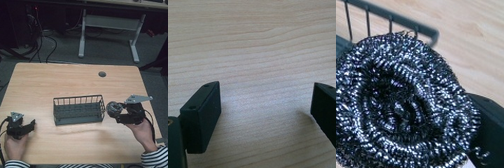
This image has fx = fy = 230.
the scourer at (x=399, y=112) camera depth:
8.4 cm
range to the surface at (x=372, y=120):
7.9 cm
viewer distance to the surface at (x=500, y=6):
39.2 cm
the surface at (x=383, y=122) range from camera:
8.1 cm
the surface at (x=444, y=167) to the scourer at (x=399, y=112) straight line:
2.4 cm
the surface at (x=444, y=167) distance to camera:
7.6 cm
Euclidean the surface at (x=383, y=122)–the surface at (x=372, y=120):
0.4 cm
